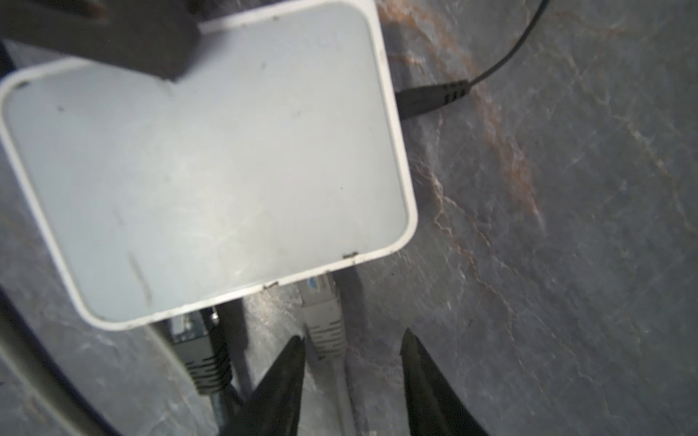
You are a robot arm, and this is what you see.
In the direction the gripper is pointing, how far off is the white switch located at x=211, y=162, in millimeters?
~7 millimeters.
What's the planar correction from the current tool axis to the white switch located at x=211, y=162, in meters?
0.04 meters to the left, then 0.07 meters up.
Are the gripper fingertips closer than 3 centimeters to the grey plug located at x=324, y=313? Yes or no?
Yes.
